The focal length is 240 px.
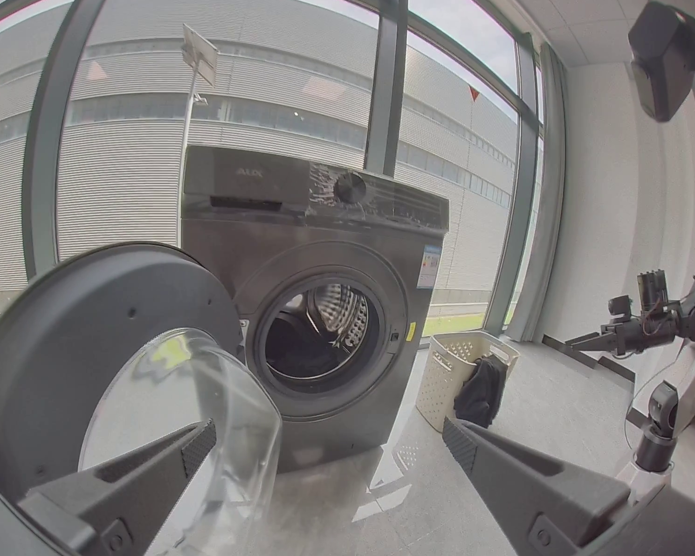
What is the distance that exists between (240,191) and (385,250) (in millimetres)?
320

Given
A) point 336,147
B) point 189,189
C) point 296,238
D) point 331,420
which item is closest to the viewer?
point 189,189

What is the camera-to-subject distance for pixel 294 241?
17.28 inches

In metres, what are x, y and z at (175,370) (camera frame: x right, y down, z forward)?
(-0.167, 0.088, 0.190)

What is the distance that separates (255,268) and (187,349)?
0.737ft

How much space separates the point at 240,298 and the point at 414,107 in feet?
4.55

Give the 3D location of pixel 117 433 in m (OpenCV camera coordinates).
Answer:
(-0.173, 0.115, 0.111)

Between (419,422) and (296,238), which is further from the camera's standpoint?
(419,422)

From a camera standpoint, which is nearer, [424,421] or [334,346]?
[334,346]

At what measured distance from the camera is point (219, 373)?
0.822 ft

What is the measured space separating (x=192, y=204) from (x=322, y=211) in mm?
226

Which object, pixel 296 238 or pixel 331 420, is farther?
pixel 331 420

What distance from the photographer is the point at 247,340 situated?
1.460ft

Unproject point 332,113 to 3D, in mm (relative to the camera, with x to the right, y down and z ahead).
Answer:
(-58, -784, 1043)

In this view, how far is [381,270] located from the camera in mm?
551

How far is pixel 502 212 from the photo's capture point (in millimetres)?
1824

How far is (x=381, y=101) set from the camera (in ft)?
3.43

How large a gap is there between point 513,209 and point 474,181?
56.6 centimetres

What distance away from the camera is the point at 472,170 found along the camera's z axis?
5.024 ft

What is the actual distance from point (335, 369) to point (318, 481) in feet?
1.22

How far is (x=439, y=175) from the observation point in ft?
4.58

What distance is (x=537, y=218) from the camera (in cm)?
177.5

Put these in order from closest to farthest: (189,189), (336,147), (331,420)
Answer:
(189,189) < (331,420) < (336,147)
